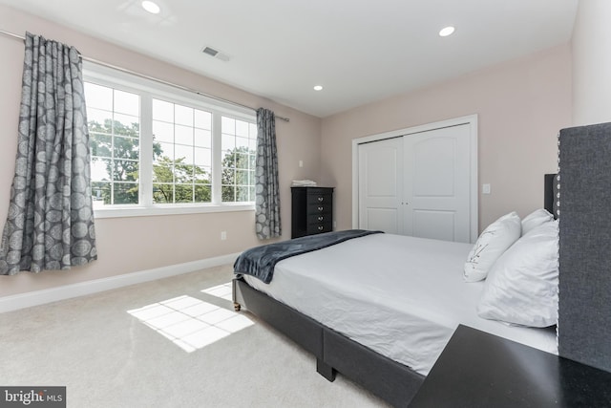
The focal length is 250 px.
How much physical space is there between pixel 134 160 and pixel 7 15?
1.42 metres

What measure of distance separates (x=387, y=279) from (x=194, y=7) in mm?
2555

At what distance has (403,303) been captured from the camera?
111cm

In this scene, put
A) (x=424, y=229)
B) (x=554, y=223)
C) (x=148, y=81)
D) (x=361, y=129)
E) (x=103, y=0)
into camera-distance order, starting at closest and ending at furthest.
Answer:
1. (x=554, y=223)
2. (x=103, y=0)
3. (x=148, y=81)
4. (x=424, y=229)
5. (x=361, y=129)

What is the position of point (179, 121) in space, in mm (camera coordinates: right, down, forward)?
(-1618, -1050, 3213)

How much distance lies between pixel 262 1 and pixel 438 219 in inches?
127

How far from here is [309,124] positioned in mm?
4750

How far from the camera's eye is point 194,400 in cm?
121

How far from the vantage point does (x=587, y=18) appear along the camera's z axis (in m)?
1.73

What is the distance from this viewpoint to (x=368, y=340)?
1.18 meters

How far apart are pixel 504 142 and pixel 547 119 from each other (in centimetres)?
41

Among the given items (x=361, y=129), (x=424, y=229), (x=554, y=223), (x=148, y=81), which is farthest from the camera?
(x=361, y=129)

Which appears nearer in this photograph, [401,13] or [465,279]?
[465,279]

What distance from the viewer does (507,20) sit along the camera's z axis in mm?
2227

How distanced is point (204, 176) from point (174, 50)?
148 cm

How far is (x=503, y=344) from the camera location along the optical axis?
2.34ft

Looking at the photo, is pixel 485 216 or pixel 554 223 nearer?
pixel 554 223

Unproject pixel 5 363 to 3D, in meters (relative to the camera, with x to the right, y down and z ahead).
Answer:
(-1.72, 0.91, 1.44)

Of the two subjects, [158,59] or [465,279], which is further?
[158,59]

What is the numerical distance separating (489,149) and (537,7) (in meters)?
1.42

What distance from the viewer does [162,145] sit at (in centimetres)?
307

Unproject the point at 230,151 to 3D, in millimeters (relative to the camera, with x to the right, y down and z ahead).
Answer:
(-1115, -781, 3736)

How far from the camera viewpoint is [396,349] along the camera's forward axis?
3.58 feet
